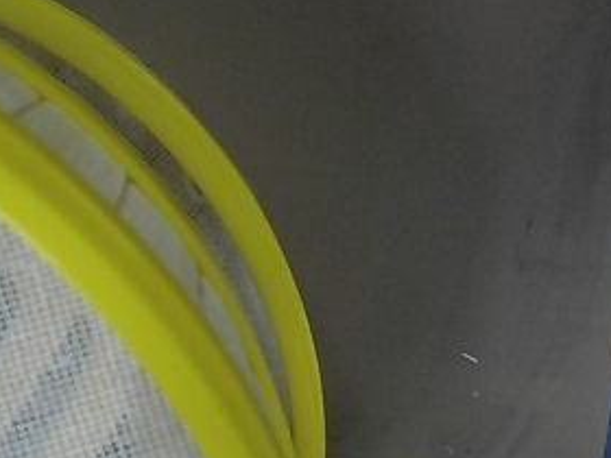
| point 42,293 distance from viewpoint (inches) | 6 |
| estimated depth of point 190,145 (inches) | 9 |
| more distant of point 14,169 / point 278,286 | point 278,286 |
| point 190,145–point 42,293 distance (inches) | 3 |
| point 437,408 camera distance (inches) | 11 |
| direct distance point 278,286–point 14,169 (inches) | 5 |
